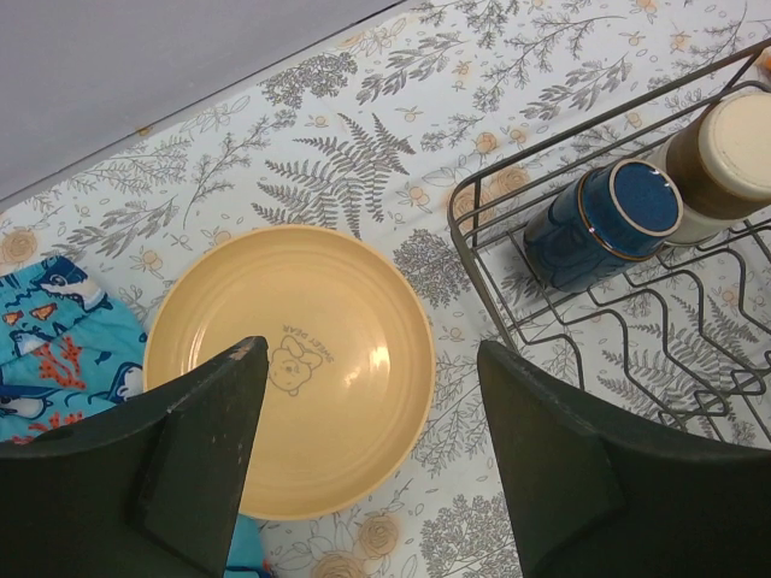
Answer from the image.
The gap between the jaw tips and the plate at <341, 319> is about 201 mm.
